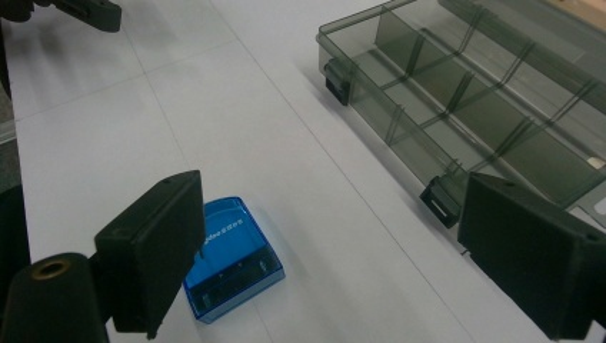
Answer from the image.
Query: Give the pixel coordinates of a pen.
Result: I don't see a pen.
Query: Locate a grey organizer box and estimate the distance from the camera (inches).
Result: (463, 100), 8.8 in
